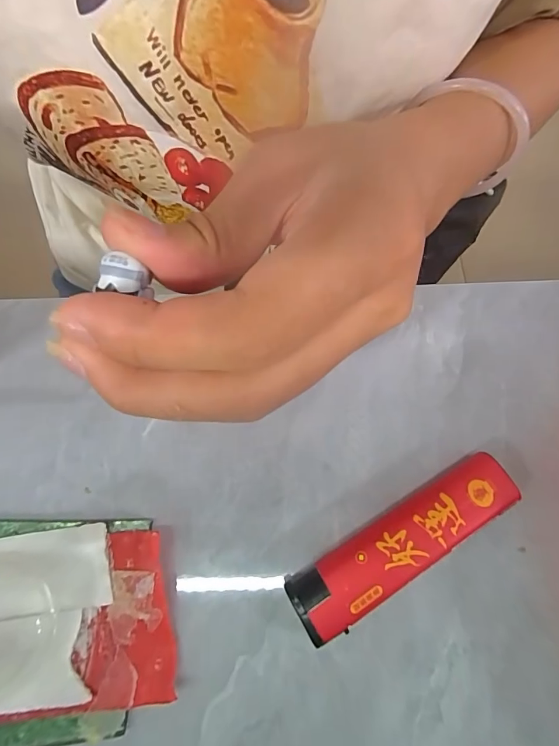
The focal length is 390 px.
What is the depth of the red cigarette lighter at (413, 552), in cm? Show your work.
Edges: (299, 616), (508, 474)
Real span ≈ 7.9 cm
Span in pixels = sqrt((508 - 299)^2 + (616 - 474)^2) = 253 px
Depth = focal length * real span / span in pixels = 390 * 7.9 / 253 = 12.2 cm
